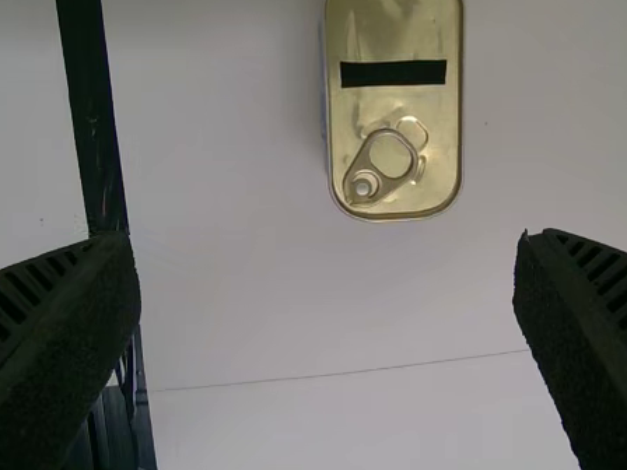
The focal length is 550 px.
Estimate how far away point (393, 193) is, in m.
0.228
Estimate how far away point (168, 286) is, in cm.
26.5
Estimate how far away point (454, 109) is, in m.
0.227
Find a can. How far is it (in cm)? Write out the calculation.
Pixel: (391, 27)
Edge pixels: (325, 93), (461, 93)
Size in pixels = 461 − 325 = 136 px
Real size ≈ 5.5 cm
Distance = focal length × real size ÷ size in pixels = 550 × 5.5 ÷ 136 = 22.2 cm
